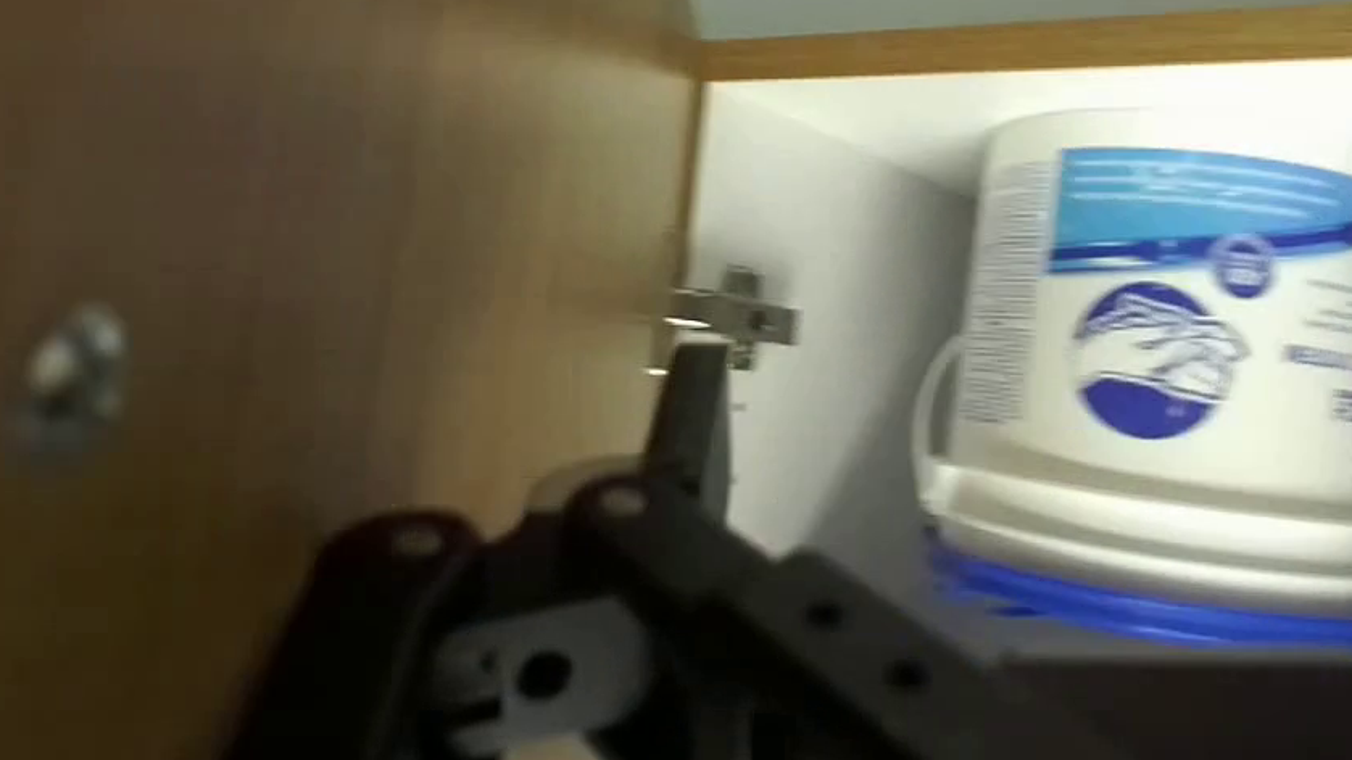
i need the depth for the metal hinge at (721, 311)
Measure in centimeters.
about 48.5 cm
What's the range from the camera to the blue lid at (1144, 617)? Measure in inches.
about 16.4 in
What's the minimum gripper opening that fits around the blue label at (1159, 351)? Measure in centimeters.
about 5.6 cm
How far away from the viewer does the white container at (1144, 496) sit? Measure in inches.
about 16.7 in
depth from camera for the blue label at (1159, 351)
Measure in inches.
about 16.9 in
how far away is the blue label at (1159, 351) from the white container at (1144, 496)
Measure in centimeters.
about 5.2 cm
